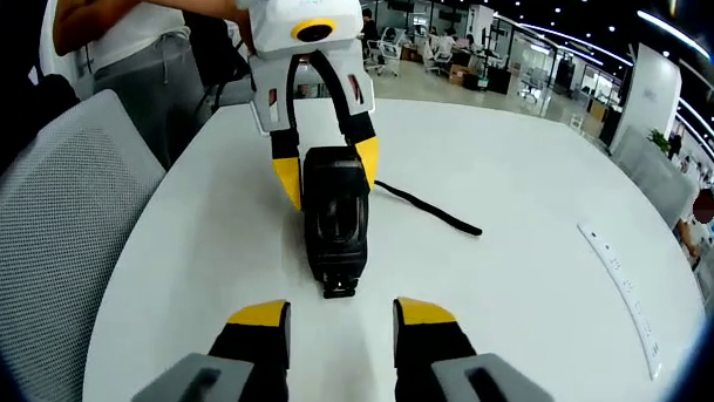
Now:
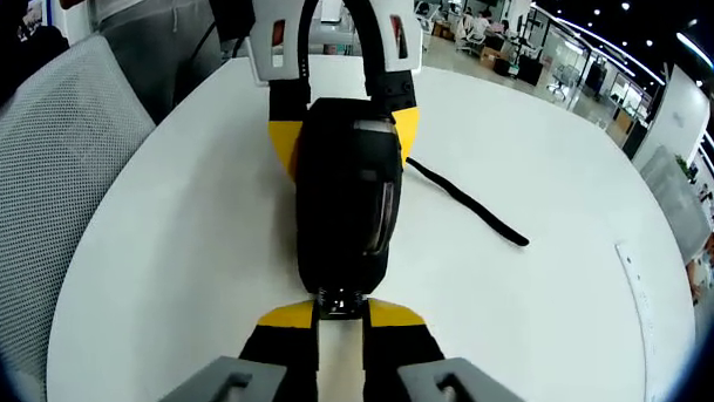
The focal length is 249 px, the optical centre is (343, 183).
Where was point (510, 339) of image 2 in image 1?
[475, 304]
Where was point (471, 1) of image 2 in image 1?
[436, 20]
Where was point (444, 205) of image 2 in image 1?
[409, 213]
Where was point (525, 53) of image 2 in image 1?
[493, 64]
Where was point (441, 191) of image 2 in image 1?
[406, 203]
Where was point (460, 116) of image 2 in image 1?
[421, 141]
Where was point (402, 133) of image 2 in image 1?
[367, 163]
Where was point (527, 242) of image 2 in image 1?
[481, 231]
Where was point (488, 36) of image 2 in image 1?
[454, 54]
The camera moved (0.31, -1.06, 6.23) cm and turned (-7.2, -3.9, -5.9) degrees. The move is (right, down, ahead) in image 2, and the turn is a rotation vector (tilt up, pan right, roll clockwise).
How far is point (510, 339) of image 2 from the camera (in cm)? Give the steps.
Same point in image 1: (475, 304)
Lens distortion: too large to triangulate
Estimated depth ≈ 10.9 cm
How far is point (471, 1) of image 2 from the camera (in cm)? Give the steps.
Same point in image 1: (436, 20)
Lens distortion: too large to triangulate
Estimated depth ≈ 391.4 cm
